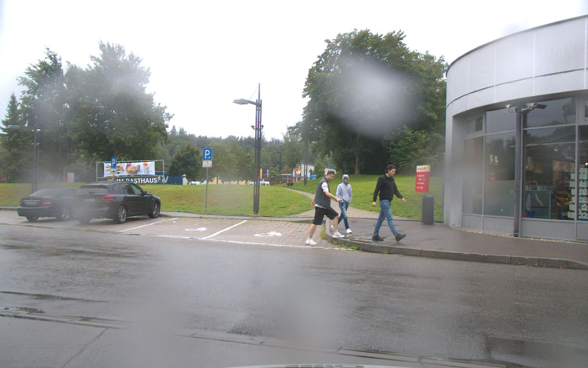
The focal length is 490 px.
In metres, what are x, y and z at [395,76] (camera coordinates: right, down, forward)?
(8.87, -9.14, 45.31)

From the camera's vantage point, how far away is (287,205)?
987 inches

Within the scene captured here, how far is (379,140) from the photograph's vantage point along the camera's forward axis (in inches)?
1843

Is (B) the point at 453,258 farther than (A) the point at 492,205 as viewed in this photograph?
No

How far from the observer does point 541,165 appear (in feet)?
60.9

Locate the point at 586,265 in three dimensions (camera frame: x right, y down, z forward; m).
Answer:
(5.45, 1.53, 9.37)

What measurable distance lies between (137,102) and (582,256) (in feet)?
154

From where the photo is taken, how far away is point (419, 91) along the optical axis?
138 feet

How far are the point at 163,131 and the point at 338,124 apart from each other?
19121mm

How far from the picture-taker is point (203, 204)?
28.1 meters

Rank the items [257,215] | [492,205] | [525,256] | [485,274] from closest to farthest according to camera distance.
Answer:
[485,274] → [525,256] → [492,205] → [257,215]

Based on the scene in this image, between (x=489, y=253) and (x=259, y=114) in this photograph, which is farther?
(x=259, y=114)

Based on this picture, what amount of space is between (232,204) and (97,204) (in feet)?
28.6

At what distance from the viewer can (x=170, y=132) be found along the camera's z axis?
55670mm

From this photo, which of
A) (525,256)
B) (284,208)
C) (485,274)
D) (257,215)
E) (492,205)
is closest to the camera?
(485,274)

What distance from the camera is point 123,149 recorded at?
56.9m

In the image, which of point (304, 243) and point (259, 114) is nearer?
point (304, 243)

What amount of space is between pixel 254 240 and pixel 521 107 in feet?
27.3

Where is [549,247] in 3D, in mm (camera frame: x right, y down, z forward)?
(5615, 1415, 11055)

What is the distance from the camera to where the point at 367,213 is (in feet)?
70.6

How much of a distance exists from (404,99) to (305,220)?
34315mm

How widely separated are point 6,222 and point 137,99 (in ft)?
104

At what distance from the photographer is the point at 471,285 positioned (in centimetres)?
767
